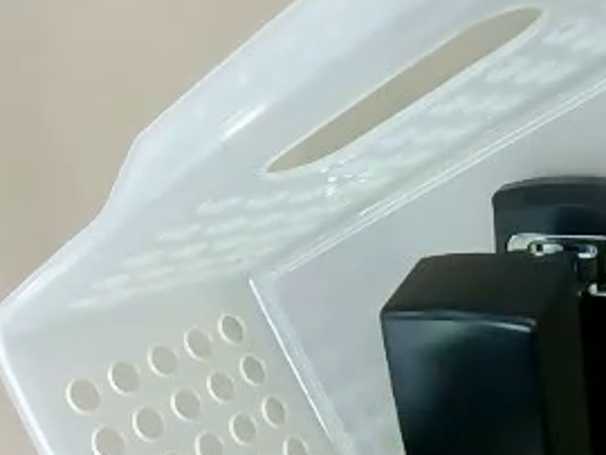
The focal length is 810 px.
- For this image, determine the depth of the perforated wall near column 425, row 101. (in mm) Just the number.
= 138
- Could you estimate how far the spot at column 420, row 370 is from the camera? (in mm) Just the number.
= 134
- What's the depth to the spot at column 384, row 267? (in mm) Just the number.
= 200
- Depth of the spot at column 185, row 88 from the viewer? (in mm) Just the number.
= 231
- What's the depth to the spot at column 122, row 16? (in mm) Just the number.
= 242
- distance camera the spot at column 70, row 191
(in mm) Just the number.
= 273
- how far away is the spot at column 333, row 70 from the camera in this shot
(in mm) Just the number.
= 115
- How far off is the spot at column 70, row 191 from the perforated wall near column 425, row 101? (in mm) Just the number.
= 169
